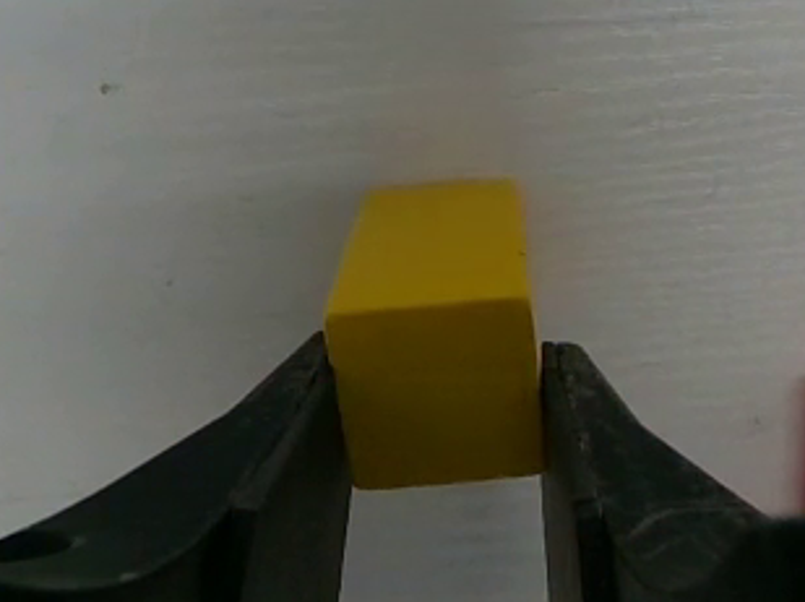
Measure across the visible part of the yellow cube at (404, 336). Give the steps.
Physical size ≈ 2.4 cm
Opposite edges: (329, 344), (531, 324)
Apparent size = √((531 - 329)² + (344 - 324)²) = 203 px
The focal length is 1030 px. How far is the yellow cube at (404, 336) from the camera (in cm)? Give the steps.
Distance = focal length · physical size / apparent size = 1030 · 2.4 / 203 = 12.2 cm
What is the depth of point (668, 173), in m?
0.17
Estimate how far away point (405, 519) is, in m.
0.19
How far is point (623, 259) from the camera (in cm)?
17.2
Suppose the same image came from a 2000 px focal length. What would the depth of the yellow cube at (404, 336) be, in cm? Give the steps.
Distance = focal length · physical size / apparent size = 2000 · 2.4 / 203 = 23.6 cm
